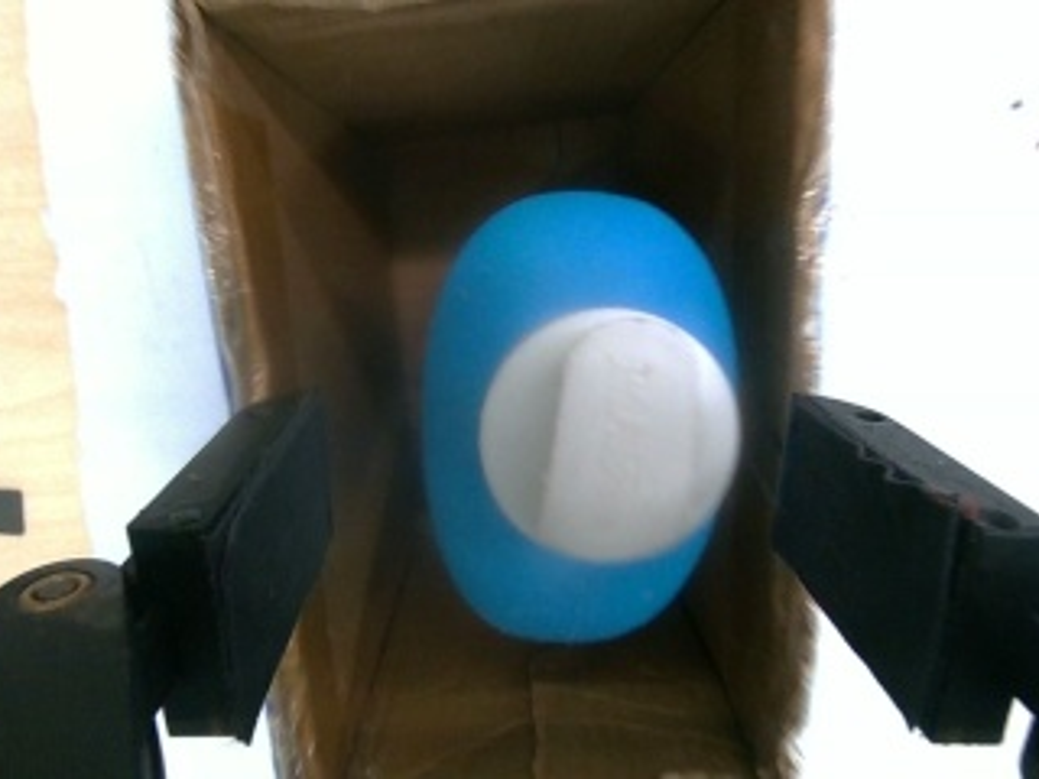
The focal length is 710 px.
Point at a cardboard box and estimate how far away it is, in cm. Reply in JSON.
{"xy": [404, 73], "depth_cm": 15.8}
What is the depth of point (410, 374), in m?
0.286
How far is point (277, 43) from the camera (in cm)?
12.2
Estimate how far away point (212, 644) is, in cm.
6.6
